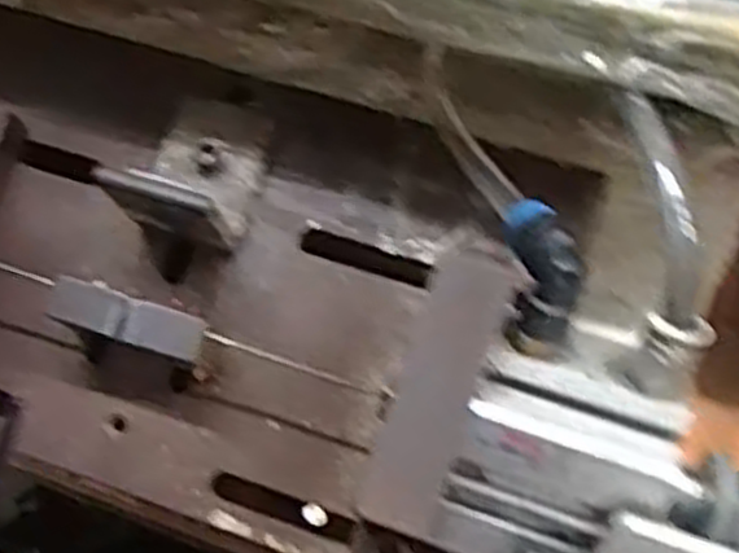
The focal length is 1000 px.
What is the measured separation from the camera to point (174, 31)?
1.174 ft

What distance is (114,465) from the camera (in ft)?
1.038

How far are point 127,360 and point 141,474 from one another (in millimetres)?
38

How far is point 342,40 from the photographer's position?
1.188ft

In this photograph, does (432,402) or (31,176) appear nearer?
(432,402)

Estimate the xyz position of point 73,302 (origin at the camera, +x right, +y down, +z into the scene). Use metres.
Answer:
(-0.090, 0.008, 0.296)

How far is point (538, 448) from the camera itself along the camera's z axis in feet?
0.821

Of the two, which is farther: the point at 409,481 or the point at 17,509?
the point at 17,509

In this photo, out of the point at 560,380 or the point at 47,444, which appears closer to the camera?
the point at 560,380

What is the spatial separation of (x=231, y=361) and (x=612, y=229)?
0.134 m

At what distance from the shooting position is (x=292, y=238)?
33.1cm

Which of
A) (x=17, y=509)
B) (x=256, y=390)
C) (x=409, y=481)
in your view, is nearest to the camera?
(x=409, y=481)

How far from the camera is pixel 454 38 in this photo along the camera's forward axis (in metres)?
0.273

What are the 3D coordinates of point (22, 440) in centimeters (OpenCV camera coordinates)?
(-11.5, 5.4, 31.9)

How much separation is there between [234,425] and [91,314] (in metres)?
0.059

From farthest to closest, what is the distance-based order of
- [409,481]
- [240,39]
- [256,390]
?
[240,39]
[256,390]
[409,481]

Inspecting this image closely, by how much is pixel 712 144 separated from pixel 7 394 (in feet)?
0.815

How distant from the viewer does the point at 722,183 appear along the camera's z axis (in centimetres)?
34.5

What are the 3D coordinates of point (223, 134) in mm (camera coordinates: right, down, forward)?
(-49, -47, 332)

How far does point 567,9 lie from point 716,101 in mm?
46

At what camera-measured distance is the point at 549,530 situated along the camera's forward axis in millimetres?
264

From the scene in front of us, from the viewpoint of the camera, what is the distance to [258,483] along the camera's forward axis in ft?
1.024
